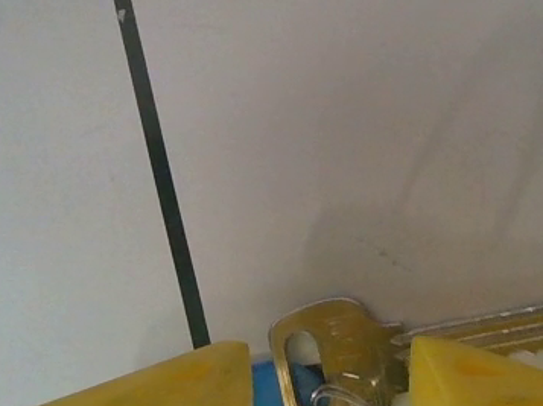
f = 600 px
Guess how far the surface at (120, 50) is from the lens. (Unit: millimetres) 125 millimetres
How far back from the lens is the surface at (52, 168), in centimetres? 13.2 centimetres
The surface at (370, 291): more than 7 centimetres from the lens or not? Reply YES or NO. YES
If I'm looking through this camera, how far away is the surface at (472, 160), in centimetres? 10.3 centimetres
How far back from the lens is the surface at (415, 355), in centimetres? 8.7 centimetres
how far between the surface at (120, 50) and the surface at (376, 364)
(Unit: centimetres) 8.0 centimetres
